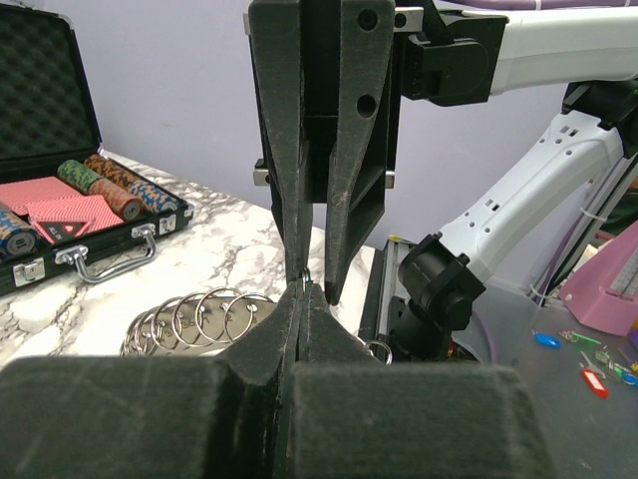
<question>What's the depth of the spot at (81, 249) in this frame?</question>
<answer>around 435 mm</answer>
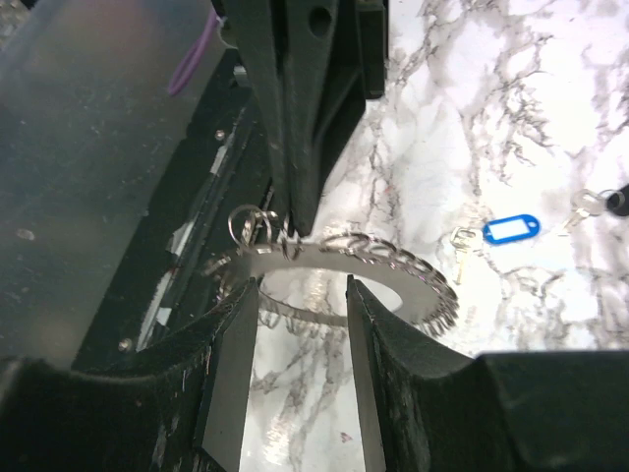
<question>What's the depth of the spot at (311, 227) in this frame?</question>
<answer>around 164 mm</answer>
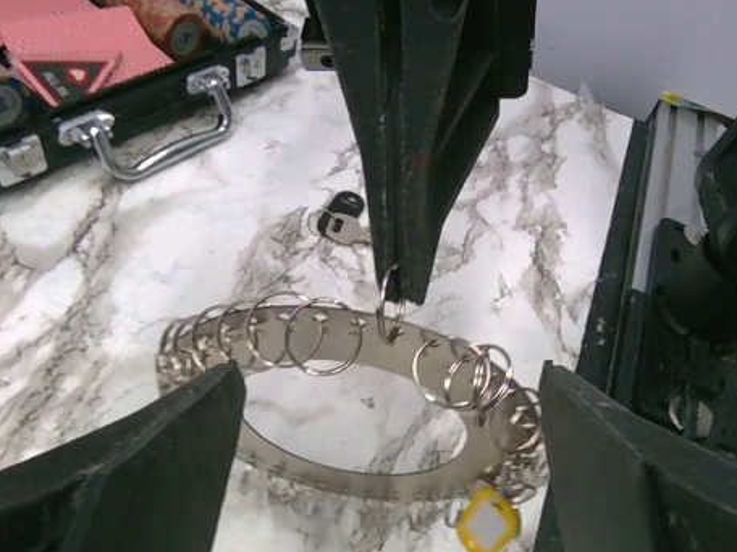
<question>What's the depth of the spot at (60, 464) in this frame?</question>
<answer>around 90 mm</answer>
